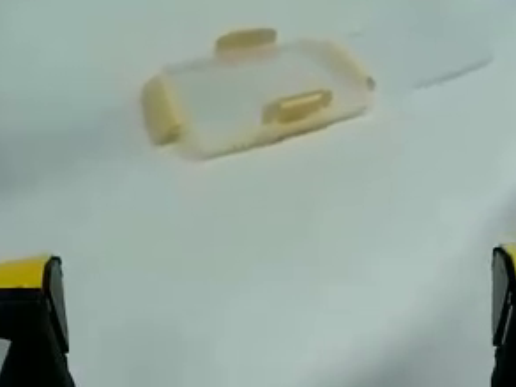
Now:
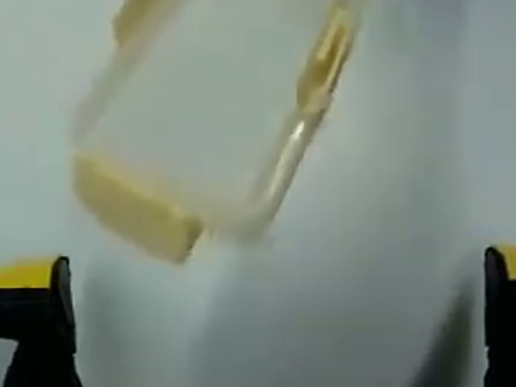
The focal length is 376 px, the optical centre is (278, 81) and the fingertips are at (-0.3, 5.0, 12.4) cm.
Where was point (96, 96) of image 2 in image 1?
[187, 63]
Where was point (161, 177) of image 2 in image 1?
[182, 108]
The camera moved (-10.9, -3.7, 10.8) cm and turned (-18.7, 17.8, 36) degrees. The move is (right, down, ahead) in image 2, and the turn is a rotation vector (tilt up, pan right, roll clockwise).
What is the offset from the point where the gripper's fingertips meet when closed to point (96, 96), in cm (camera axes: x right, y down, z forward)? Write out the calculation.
In image 1: (187, 63)
Lens distortion: too large to triangulate
Depth by eye: about 18.0 cm
Right of the camera: about -9.5 cm
Down from the camera: about 0.8 cm
From the fingertips = (right, down, depth) - fingertips = (-9.5, 0.8, 18.0) - (-0.3, 5.0, 12.4) = (-9.2, -4.2, 5.6) cm
Is that point where the fingertips would close? no
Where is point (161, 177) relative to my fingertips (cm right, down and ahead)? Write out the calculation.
In image 1: (182, 108)
Lens distortion: small
Corrected for the turn = (182, 108) rotated by (18.7, -17.8, -36) degrees = (50, 85)
Disparity in x = 50 - 161 = -111 px
Pixels from centre = 50 - 278 = -228 px
Depth = (focal length * move right - pixels from centre * move ahead) / disparity = (376 * (-10.9) - (-228) * 10.8) / (-111) = (-4098.4 - (-2462.4)) / (-111) = -1636 / (-111) = 14.7 cm
Right of the camera: about -4.9 cm
Down from the camera: about 4.0 cm
From the fingertips = (right, down, depth) - fingertips = (-4.9, 4.0, 14.7) - (-0.3, 5.0, 12.4) = (-4.6, -1.0, 2.3) cm
Is that point where the fingertips would close? no
